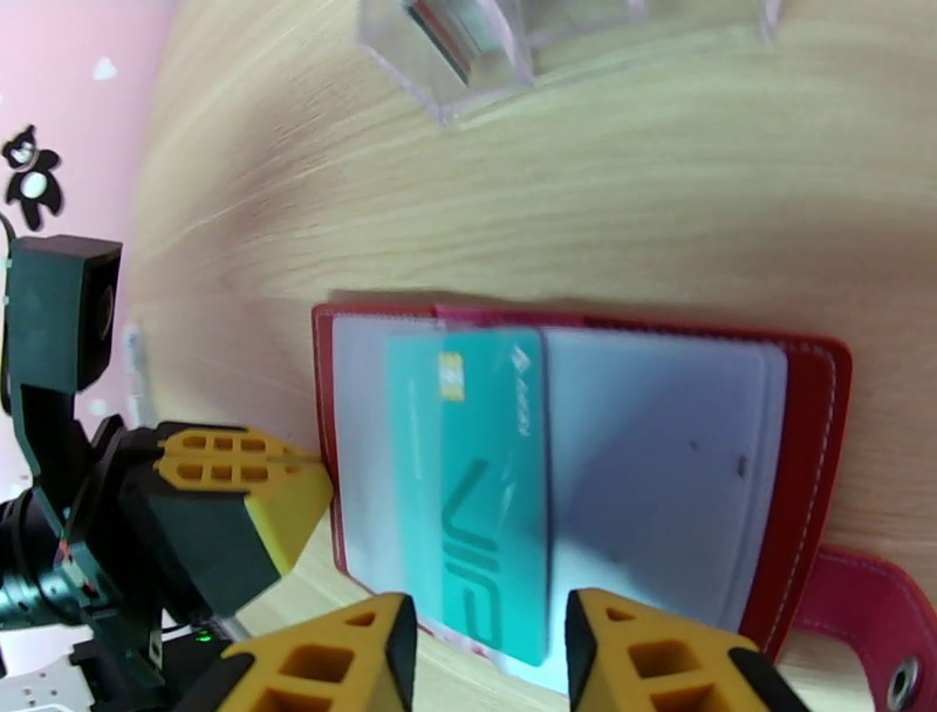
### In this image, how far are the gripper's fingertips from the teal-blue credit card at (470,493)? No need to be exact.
I estimate 4 cm.

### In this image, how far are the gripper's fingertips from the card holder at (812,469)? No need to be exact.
I estimate 7 cm.

